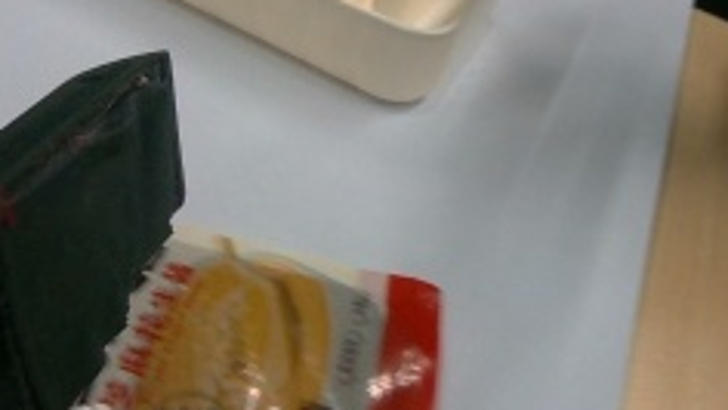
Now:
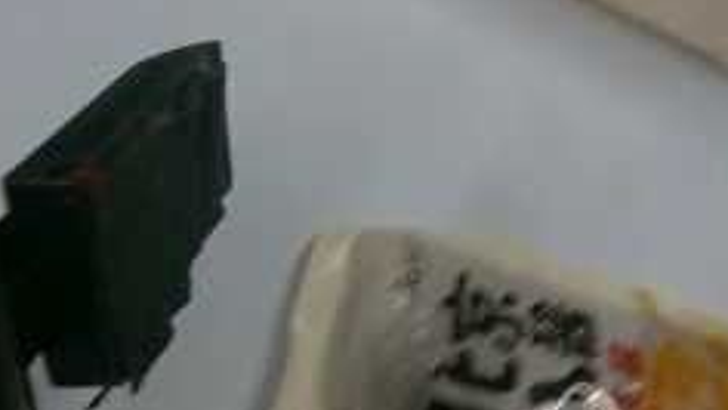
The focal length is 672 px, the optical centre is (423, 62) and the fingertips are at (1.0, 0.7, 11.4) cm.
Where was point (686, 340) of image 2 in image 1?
[240, 265]
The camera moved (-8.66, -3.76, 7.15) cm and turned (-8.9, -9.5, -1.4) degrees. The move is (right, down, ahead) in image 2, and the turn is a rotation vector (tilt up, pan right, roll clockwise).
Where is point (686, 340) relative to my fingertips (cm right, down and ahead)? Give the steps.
Match in image 1: (240, 265)
Lens distortion: small
Corrected for the turn = (240, 265) rotated by (8.9, 9.5, 1.4) degrees = (356, 148)
Shift in x = 356 − 686 = -330 px
Pixels from centre = 356 − 423 = -67 px
Depth = (focal length × move right − pixels from centre × move ahead) / shift = (672 × (-8.66) − (-67) × 7.15) / (-330) = (-5819.52 − (-479.05)) / (-330) = -5340.47 / (-330) = 16.2 cm
Right of the camera = (x − centre x) × depth / focal length = (686 − 423) × 16.2 / 672 = 6.3 cm
Down from the camera = (y − centre y) × depth / focal length = (340 − 62) × 16.2 / 672 = 6.7 cm
From the fingertips = (right, down, depth) − fingertips = (6.3, 6.7, 16.2) − (1.0, 0.7, 11.4) = (5.3, 6.0, 4.8) cm
If I closed now, would that point be between the fingertips? no
